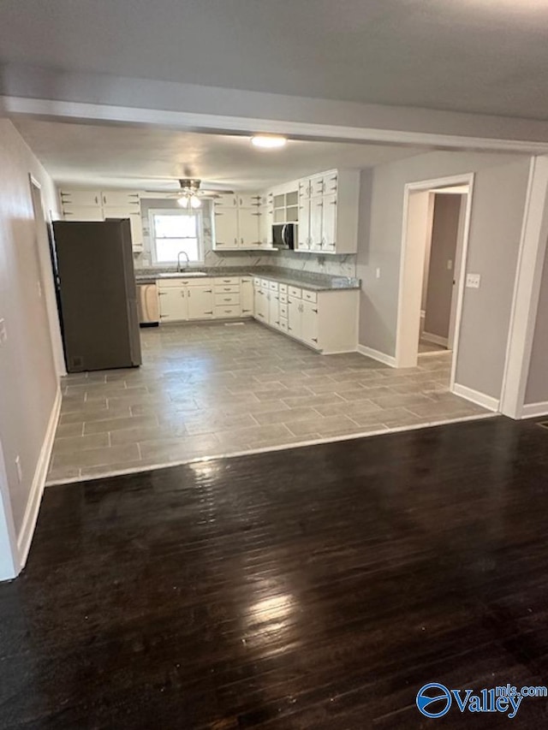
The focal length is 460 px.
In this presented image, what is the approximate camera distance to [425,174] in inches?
191

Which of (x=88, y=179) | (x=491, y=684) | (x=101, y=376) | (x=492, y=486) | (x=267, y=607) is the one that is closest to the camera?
(x=491, y=684)

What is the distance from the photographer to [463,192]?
20.2 feet

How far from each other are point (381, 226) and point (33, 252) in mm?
3876

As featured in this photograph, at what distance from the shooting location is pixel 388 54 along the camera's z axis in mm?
2045

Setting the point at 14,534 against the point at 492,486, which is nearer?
the point at 14,534

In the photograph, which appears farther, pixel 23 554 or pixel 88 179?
pixel 88 179

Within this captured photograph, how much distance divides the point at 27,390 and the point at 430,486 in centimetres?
266

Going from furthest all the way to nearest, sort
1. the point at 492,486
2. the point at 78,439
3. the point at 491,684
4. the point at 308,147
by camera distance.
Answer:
the point at 308,147 → the point at 78,439 → the point at 492,486 → the point at 491,684

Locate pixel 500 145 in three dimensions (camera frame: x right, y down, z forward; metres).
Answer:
(1.55, -1.51, 3.18)

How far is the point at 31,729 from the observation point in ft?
4.96

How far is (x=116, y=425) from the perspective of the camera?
3945 millimetres

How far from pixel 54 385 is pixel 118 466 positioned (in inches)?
62.0

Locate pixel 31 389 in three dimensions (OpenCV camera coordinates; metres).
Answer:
(-1.63, 0.17, 3.11)

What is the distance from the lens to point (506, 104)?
281 cm

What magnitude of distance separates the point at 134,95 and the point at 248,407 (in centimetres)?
270

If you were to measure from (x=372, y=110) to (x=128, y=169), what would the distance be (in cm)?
383

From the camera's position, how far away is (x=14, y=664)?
1.75 meters

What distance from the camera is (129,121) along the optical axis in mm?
2375

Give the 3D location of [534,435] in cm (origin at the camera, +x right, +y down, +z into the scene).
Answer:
(211, 57, 376)

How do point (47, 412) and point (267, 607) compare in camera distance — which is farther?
point (47, 412)

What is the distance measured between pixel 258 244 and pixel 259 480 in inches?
263

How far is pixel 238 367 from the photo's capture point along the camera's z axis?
571 cm
